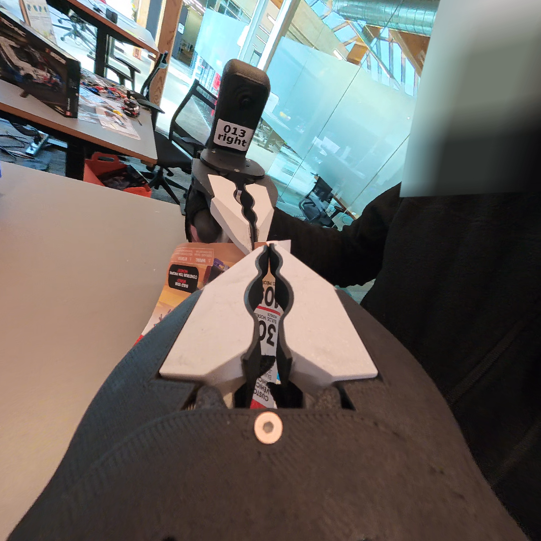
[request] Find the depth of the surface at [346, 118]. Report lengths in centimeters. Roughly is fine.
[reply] Approximately 229 cm
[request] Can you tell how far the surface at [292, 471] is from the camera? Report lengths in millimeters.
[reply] Approximately 43 mm
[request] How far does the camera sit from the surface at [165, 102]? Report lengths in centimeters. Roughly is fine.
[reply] Approximately 451 cm
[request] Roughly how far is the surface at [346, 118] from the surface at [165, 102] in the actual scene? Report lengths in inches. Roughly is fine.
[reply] Approximately 159 in
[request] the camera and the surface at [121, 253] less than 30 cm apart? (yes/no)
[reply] No
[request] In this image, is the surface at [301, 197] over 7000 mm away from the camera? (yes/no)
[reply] No
